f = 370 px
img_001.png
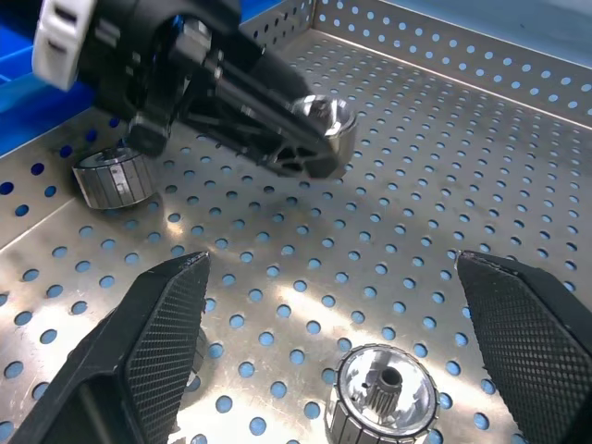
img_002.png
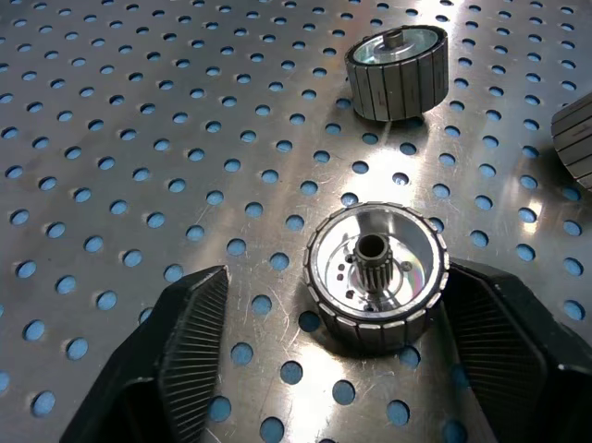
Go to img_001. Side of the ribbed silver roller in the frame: left.
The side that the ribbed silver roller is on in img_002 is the right.
